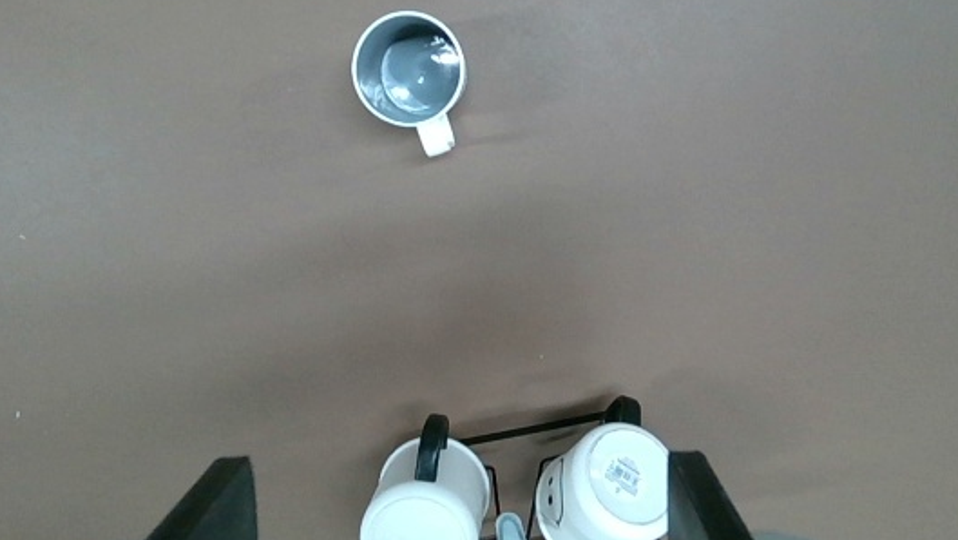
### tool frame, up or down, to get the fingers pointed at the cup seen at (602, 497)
Down.

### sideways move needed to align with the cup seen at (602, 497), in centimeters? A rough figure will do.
Right: 8 centimeters.

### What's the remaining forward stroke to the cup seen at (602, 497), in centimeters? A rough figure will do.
32 centimeters.

